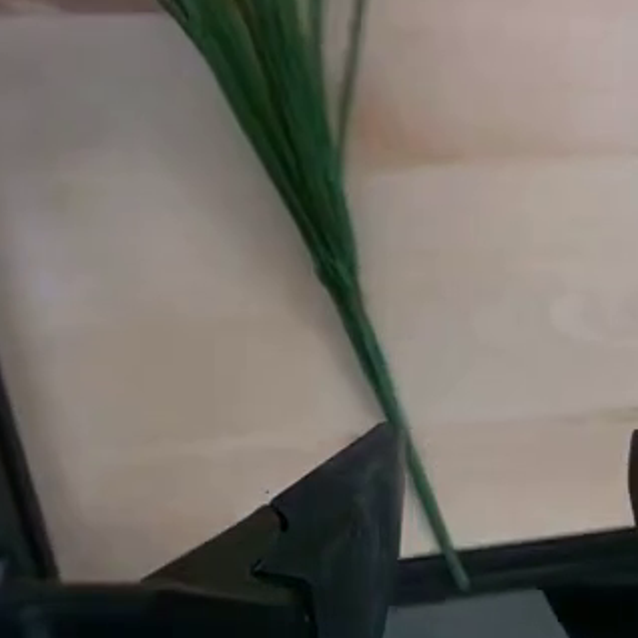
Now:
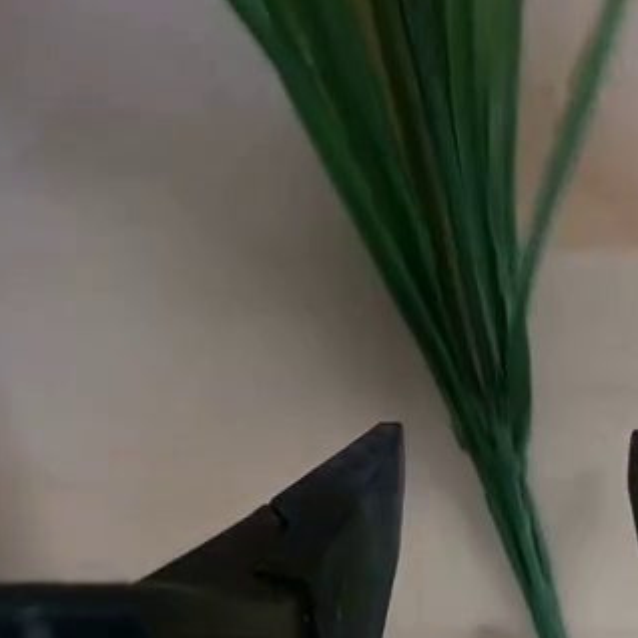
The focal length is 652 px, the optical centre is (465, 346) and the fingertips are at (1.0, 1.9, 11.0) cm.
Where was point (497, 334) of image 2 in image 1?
[330, 207]
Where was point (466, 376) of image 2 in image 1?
[317, 231]
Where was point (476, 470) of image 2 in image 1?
[330, 295]
